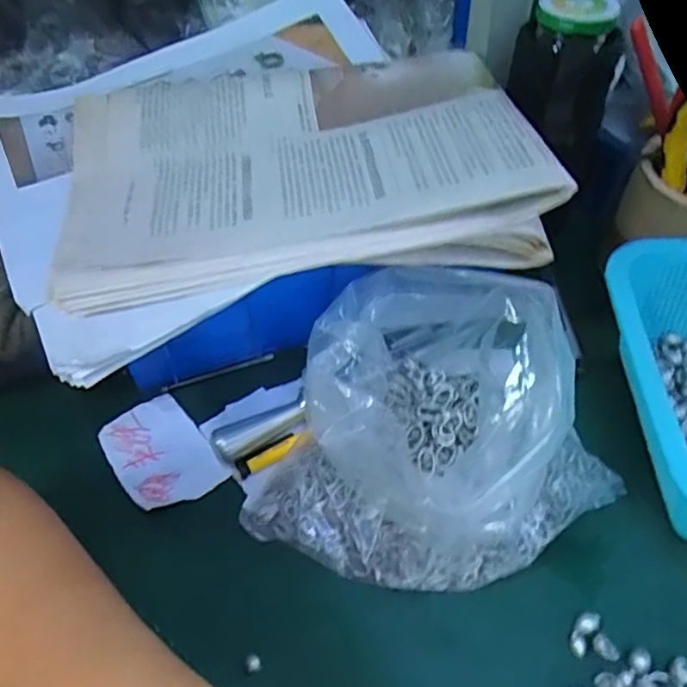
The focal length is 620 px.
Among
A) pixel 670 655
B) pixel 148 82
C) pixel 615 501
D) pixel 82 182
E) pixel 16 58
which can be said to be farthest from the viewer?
pixel 16 58

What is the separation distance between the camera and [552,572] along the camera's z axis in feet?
1.054

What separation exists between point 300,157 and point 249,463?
185mm

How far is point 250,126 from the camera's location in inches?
15.74

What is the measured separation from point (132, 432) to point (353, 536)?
152mm

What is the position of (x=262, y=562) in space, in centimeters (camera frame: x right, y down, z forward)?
(-4.3, 11.7, 33.1)

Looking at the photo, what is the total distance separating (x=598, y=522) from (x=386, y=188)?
0.217 m

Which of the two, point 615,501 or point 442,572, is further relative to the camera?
point 615,501

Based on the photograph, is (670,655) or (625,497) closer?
(670,655)

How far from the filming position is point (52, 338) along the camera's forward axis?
1.039 feet

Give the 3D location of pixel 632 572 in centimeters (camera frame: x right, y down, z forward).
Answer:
(15.0, 11.9, 32.3)

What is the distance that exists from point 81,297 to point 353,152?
0.174 m

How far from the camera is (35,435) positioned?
39.0cm

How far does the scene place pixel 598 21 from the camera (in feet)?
1.217

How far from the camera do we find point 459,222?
0.330 m

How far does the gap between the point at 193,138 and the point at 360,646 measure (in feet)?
1.023

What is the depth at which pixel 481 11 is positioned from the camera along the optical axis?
42.1 cm

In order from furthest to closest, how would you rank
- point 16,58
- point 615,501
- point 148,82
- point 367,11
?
point 16,58, point 367,11, point 148,82, point 615,501

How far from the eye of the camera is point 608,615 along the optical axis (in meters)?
0.309

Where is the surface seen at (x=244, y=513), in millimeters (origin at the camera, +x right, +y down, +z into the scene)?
(-54, 93, 340)

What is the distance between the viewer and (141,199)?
362 millimetres

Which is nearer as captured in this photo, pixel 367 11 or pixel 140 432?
pixel 140 432

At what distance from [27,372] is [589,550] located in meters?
0.359
